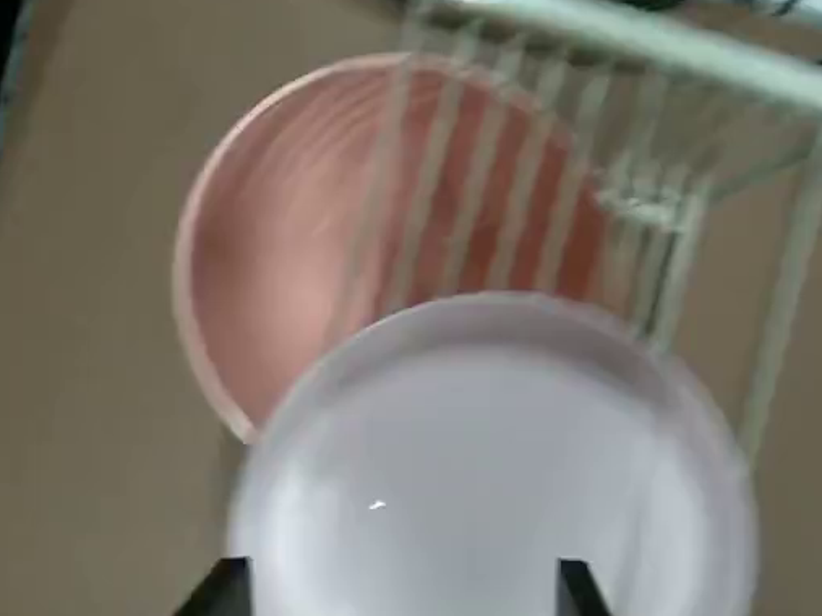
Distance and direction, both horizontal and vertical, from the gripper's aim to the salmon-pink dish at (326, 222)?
Left 6 centimetres / up 11 centimetres.
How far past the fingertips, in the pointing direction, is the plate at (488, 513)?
8 centimetres.
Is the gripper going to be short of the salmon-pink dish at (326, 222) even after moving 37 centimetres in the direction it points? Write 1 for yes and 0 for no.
0
